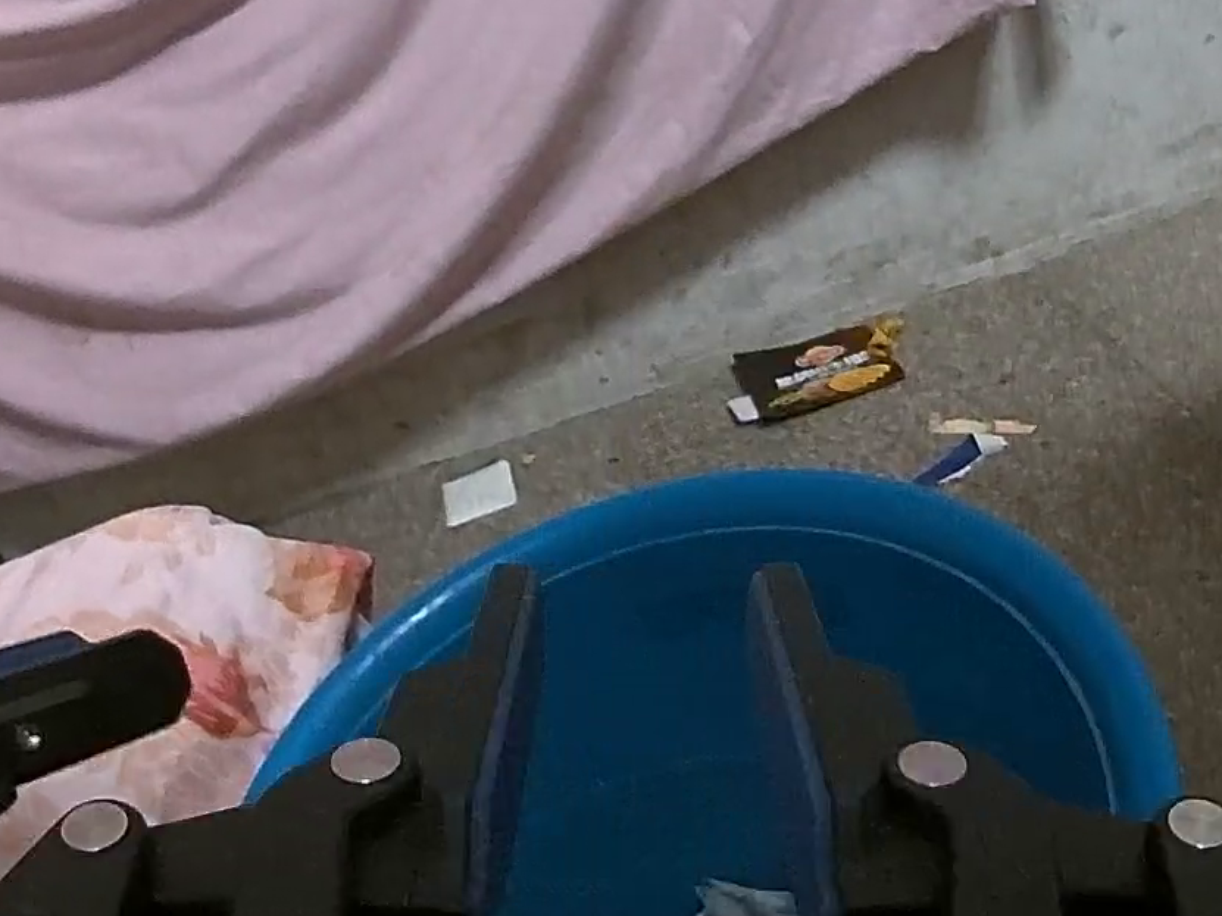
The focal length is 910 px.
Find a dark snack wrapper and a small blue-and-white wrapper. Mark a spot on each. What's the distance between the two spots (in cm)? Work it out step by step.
Dark snack wrapper: at (821, 371), depth ~ 113.2 cm
Small blue-and-white wrapper: at (975, 444), depth ~ 93.3 cm
Offset in the image plane ~ 15.4 cm
Depth offset = 113.2 - 93.3 = 19.9 cm
Straight-line distance = sqrt(offset in the image plane**2 + depth offset**2) = sqrt(15.4**2 + 19.9**2) = 25.2 cm
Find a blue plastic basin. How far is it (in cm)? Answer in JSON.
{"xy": [990, 555], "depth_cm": 24.0}
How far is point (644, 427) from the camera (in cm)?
115.8
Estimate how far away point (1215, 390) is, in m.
0.854
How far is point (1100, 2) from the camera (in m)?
1.002
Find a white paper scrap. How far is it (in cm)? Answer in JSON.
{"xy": [478, 491], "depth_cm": 115.4}
